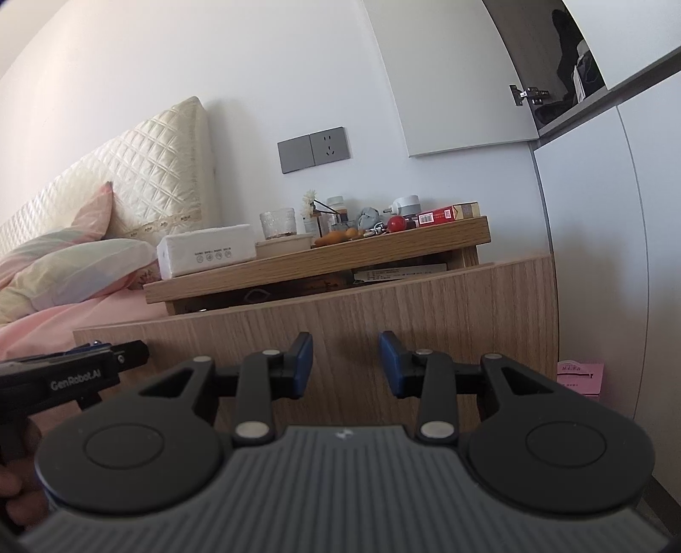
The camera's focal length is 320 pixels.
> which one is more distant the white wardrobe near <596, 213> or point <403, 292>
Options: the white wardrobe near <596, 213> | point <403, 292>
the white wardrobe near <596, 213>
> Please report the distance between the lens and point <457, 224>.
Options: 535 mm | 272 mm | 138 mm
272 mm
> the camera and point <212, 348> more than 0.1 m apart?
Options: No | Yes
Yes
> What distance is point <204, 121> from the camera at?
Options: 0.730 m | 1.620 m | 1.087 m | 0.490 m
0.730 m
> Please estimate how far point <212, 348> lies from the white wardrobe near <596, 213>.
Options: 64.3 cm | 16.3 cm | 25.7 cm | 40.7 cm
64.3 cm
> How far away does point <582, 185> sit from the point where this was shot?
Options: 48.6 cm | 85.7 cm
48.6 cm
